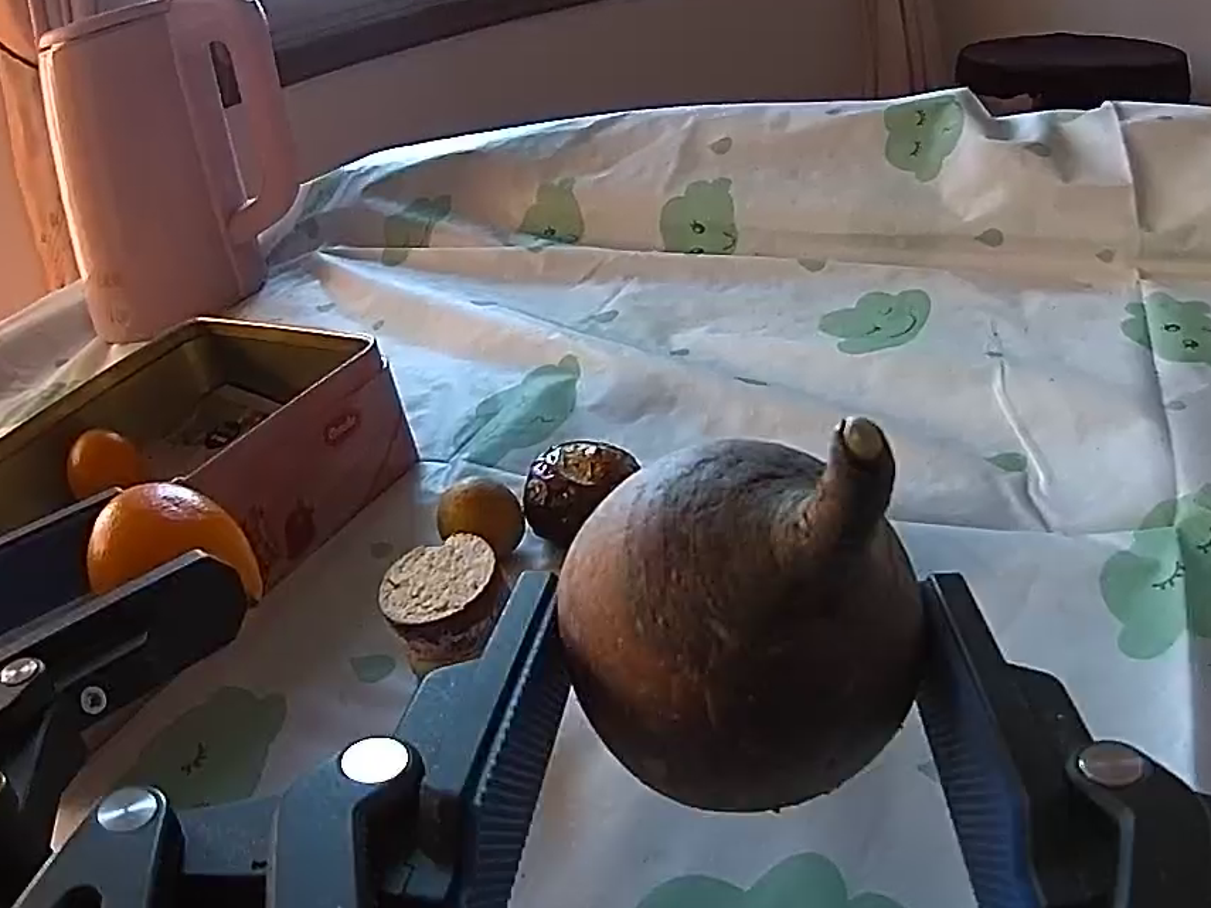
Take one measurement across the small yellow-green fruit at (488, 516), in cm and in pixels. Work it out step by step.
Actual span ≈ 2.7 cm
Edge pixels: (441, 497), (525, 532)
Apparent span = √((525 − 441)² + (532 − 497)²) = 91 px
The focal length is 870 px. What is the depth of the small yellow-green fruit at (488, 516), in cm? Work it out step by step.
Depth = focal length × actual span ÷ apparent span = 870 × 2.7 ÷ 91 = 25.8 cm
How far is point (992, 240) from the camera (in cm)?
38.7
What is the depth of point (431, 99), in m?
1.393
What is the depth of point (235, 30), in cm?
44.1
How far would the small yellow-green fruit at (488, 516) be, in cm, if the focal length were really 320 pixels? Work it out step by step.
Depth = focal length × actual span ÷ apparent span = 320 × 2.7 ÷ 91 = 9.5 cm
